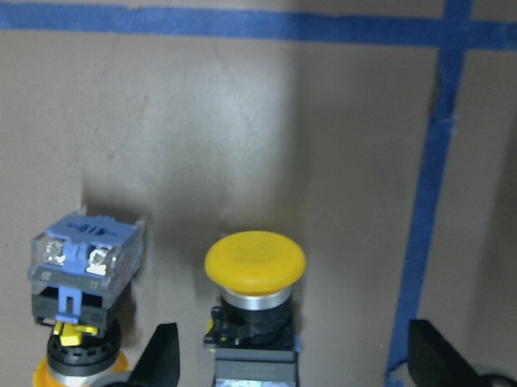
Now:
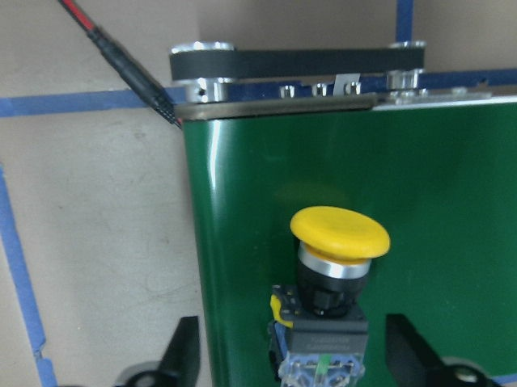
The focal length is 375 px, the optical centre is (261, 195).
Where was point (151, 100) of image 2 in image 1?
out of view
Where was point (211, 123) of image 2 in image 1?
out of view
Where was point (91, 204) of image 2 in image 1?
out of view
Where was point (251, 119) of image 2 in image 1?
out of view
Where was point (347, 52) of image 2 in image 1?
out of view
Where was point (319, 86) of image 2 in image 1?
out of view
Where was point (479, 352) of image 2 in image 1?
out of view
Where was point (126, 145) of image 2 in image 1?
out of view
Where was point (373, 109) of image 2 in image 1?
out of view
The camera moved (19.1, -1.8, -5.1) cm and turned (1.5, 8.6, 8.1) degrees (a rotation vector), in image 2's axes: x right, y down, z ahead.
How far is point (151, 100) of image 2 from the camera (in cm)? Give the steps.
Match in image 1: out of view, so can't triangulate
Depth ≈ 20.2 cm
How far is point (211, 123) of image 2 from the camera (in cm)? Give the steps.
Match in image 1: out of view, so can't triangulate
Depth ≈ 14.7 cm
